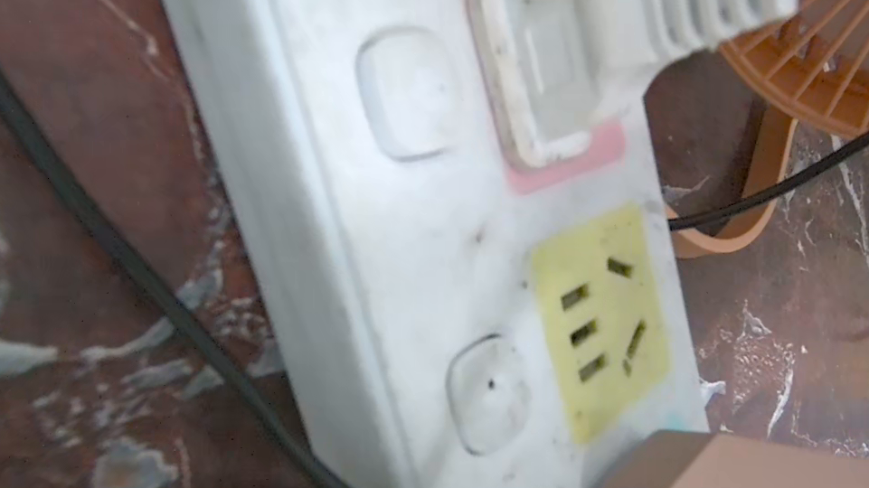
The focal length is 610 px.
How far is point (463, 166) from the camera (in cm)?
9.0
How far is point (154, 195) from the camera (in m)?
0.090
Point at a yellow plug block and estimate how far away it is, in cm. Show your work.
Location: (596, 293)
Opposite edges: (582, 225), (621, 413)
Span in pixels = √((621 − 582)² + (413 − 225)²) = 192 px
Physical span ≈ 3.3 cm
Distance = focal length × physical span / span in pixels = 610 × 3.3 / 192 = 10.5 cm
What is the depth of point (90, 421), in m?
0.083
